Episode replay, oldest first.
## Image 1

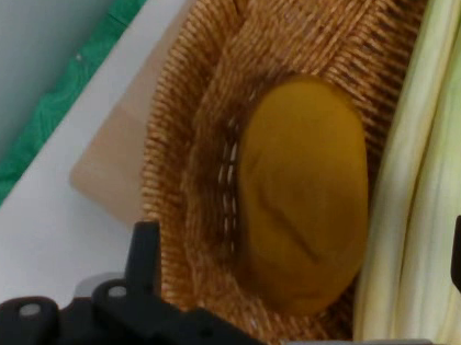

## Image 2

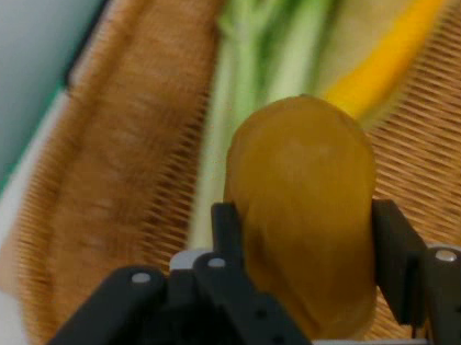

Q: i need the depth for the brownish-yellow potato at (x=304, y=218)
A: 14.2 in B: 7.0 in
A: B: 7.0 in
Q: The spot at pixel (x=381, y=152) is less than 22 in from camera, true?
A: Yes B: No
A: A: Yes
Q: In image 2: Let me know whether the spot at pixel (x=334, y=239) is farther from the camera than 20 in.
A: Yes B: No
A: B: No
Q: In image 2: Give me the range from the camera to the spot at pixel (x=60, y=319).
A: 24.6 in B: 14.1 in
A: B: 14.1 in
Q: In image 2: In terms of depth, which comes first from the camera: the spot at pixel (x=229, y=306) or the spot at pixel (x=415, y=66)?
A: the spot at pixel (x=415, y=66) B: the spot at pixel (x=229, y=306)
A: B: the spot at pixel (x=229, y=306)
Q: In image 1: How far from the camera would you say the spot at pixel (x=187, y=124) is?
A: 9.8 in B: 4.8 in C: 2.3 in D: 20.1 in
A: A: 9.8 in
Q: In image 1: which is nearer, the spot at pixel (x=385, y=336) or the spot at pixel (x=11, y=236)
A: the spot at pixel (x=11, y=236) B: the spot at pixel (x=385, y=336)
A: B: the spot at pixel (x=385, y=336)
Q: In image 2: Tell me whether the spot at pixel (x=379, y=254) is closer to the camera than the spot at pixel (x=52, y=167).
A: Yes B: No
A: A: Yes
